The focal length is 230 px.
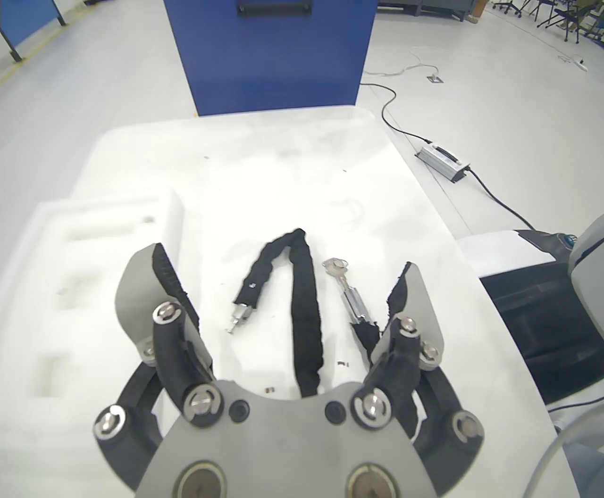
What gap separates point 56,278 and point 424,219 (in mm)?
504

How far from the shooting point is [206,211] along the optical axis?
34.9 cm

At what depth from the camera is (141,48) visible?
2.258 metres

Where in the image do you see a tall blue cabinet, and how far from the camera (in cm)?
(273,51), 45.1 cm

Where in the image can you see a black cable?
[495,200]

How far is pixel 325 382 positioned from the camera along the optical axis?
22.9 cm

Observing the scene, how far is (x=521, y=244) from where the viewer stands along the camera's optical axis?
0.628 metres

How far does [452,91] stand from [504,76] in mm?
904

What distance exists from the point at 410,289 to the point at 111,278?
30.3 centimetres

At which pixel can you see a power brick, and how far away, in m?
[442, 162], 1.249 m

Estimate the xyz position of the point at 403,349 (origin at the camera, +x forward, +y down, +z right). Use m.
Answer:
(0.078, 0.034, 0.040)

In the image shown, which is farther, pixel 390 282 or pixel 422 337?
pixel 390 282

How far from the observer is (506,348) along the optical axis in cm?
24.4

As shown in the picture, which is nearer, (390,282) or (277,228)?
(390,282)

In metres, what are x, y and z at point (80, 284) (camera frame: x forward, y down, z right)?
(0.251, 0.037, -0.244)

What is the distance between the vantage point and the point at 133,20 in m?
2.868

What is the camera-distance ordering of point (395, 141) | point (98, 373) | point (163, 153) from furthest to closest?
1. point (395, 141)
2. point (163, 153)
3. point (98, 373)

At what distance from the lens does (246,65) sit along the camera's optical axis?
469mm

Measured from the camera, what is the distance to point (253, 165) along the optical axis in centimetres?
40.5

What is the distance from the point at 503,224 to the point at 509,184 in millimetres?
375
